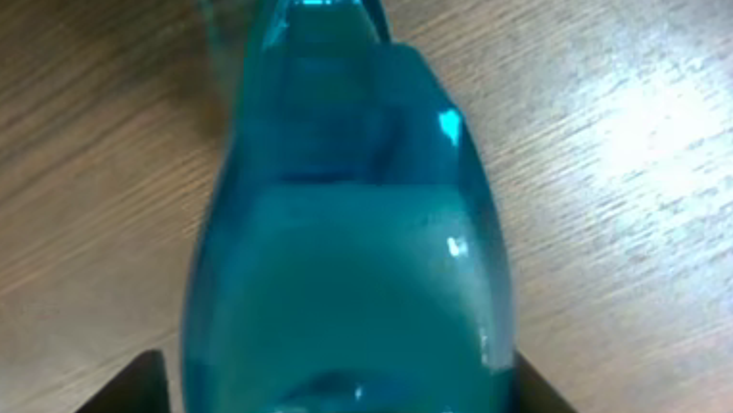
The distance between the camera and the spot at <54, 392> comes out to 233 millimeters.
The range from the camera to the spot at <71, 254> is 204 millimeters.
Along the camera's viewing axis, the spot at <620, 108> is 205 millimeters out.
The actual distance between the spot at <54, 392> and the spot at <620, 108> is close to 226 millimeters.
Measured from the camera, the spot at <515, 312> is 239 millimeters away.
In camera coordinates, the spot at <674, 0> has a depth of 189 millimeters.
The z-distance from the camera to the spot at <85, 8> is 165 millimeters.
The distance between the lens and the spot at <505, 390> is 81 millimeters.
